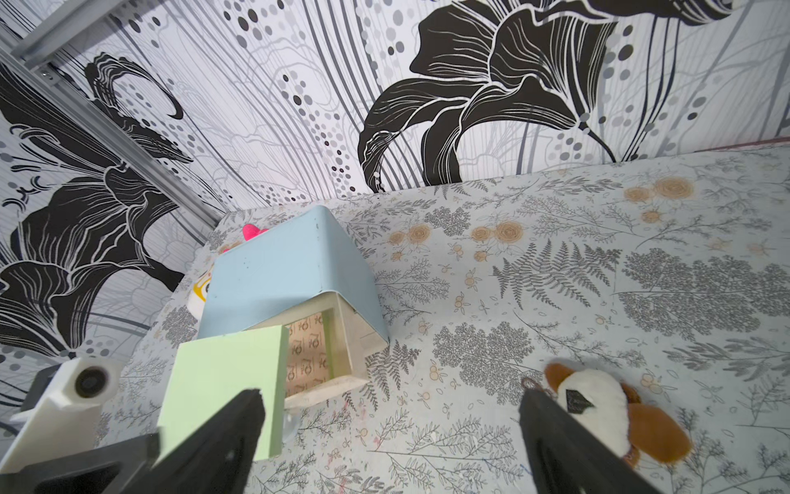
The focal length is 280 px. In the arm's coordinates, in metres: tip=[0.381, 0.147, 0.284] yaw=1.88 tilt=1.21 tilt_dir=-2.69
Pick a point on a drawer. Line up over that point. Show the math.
Drawer: pixel (282, 265)
Spot straight below the gripper: (483, 473)
Offset right in the picture ~ -0.169 m
Offset up in the picture ~ 0.167 m
Picture right, in the arm's axes = (cos(yaw), sin(yaw)) = (cos(1.88), sin(1.88)) = (-0.304, 0.953)
Picture up, in the arm's axes = (-sin(yaw), cos(yaw)) = (-0.953, -0.304)
Move = offset right * picture right + offset up * picture up = -0.169 * (-0.304, 0.953) + 0.167 * (-0.953, -0.304) = (-0.108, -0.212) m
Target = tip + move = (0.381, 0.147) + (-0.108, -0.212) = (0.273, -0.065) m
Length of the move = sqrt((-0.108)**2 + (-0.212)**2) = 0.238 m
Lined up before the move (within 0.02 m)? 0.238 >= 0.02, so no
